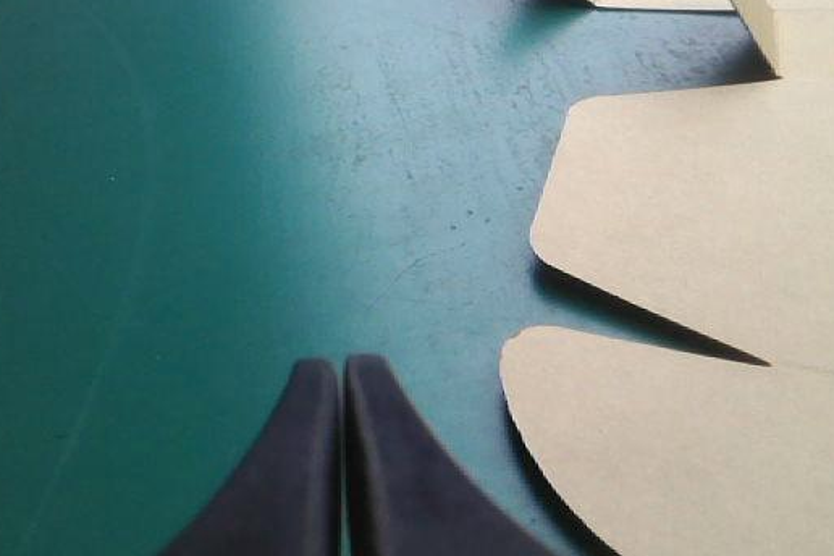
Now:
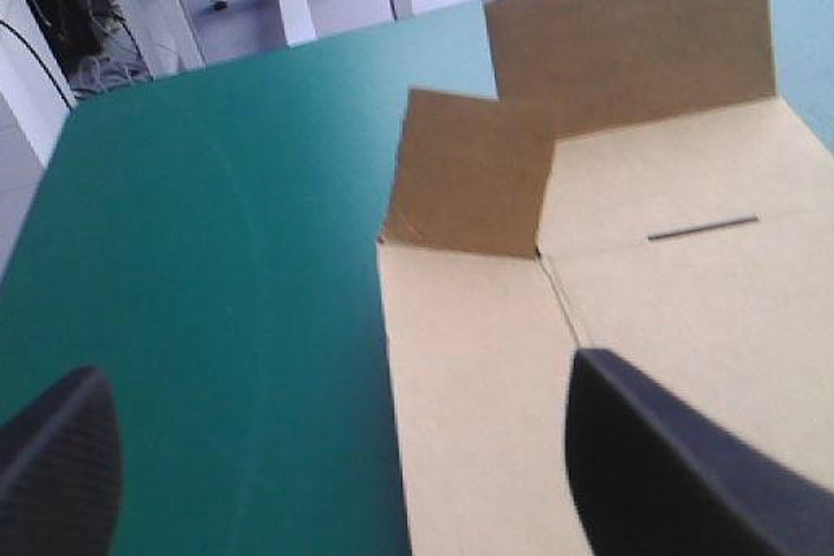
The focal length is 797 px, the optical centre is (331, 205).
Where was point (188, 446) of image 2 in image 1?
[59, 304]
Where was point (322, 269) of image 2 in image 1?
[214, 140]
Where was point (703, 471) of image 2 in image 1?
on the gripper
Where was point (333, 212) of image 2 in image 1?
[230, 91]
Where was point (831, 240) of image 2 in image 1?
[718, 99]
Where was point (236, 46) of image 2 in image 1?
hidden
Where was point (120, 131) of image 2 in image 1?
[8, 23]
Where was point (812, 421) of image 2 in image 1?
[691, 252]
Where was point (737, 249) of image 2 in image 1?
[628, 110]
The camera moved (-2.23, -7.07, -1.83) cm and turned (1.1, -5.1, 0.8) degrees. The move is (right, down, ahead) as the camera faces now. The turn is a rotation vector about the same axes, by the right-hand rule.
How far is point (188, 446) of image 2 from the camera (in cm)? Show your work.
In image 1: (59, 304)
Lens distortion: small
With the camera's turn undone = (59, 304) rotated by (-1.1, 5.1, -0.8) degrees = (137, 320)
Parallax in y = 320 - 446 = -126 px
Pixels from centre = 320 - 205 = 115 px
Depth = (focal length · move down - pixels from centre · move ahead) / parallax = (797 · (-7.07) - 115 · (-1.83)) / (-126) = (-5634.79 - (-210.45)) / (-126) = -5424.34 / (-126) = 43.1 cm
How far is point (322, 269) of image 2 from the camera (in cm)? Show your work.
In image 1: (214, 140)
Lens distortion: small
With the camera's turn undone = (214, 140) rotated by (-1.1, 5.1, -0.8) degrees = (285, 157)
Parallax in y = 157 - 269 = -112 px
Pixels from centre = 157 - 205 = -48 px
Depth = (focal length · move down - pixels from centre · move ahead) / parallax = (797 · (-7.07) - (-48) · (-1.83)) / (-112) = (-5634.79 - 87.84) / (-112) = -5722.63 / (-112) = 51.1 cm
